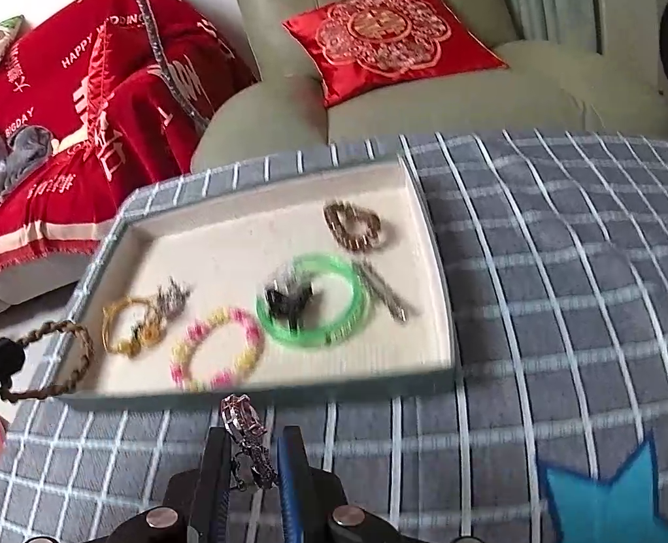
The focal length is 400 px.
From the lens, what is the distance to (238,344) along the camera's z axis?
280 mm

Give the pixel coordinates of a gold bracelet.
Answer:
(131, 329)

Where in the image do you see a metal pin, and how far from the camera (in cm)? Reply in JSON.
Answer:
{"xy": [386, 289], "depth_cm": 28.2}

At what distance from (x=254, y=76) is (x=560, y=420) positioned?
5.356 ft

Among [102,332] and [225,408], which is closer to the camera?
[225,408]

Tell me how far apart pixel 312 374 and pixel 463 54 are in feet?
2.667

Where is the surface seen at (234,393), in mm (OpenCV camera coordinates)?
(-58, 72, 224)

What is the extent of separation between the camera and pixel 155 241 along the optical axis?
1.329 feet

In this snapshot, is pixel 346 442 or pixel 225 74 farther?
pixel 225 74

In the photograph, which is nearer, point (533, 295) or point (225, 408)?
point (225, 408)

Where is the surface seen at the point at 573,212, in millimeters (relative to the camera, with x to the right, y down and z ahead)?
(213, -59, 307)

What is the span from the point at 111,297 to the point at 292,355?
205 millimetres

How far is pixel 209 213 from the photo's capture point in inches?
15.31

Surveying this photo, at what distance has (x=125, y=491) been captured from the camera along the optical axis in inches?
8.44

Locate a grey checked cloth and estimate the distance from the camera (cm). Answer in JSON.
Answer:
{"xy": [589, 286], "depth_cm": 25.5}

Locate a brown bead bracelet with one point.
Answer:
(353, 224)

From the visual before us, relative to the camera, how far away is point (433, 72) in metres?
0.762

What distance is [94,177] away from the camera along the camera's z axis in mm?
902

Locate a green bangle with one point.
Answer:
[314, 302]

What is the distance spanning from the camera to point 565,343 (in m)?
0.231

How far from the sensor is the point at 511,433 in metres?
0.201

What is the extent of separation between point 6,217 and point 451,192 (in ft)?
4.170

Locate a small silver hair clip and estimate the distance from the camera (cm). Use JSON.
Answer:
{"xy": [244, 433], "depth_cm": 12.5}
